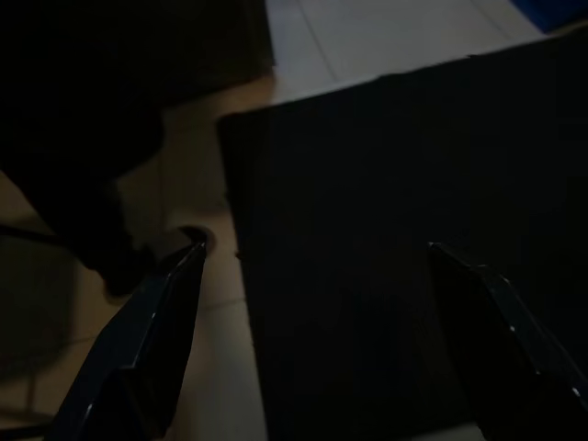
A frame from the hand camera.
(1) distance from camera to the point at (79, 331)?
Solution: ~77.9 centimetres.
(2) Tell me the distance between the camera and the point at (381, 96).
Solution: ~100.3 centimetres.
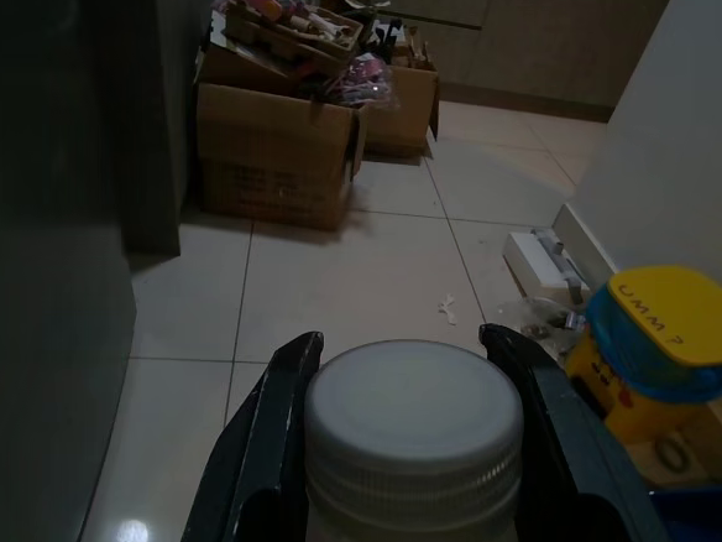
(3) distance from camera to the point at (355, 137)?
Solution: ~112.3 centimetres.
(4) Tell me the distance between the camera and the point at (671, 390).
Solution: ~79.5 centimetres.
